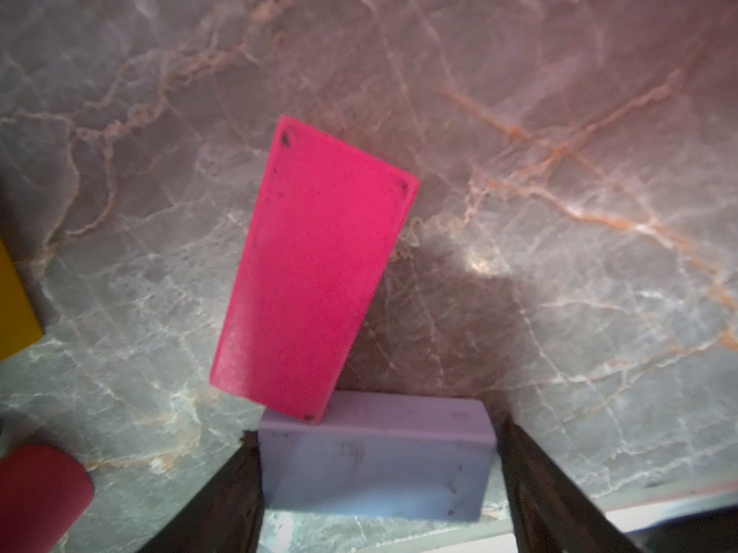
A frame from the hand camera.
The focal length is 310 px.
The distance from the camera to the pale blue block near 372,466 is 8.2cm.
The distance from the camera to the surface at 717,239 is 7.2cm.
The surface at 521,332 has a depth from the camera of 8.3cm.
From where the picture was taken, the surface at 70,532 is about 11.6cm away.
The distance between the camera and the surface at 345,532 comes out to 11.2cm.
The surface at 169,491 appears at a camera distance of 10.8cm.
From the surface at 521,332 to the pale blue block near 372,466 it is 5.2cm.
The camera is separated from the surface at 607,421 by 9.1cm.
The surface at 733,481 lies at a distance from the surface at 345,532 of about 14.0cm.
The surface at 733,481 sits 10.6cm from the camera.
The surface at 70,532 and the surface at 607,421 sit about 18.3cm from each other.
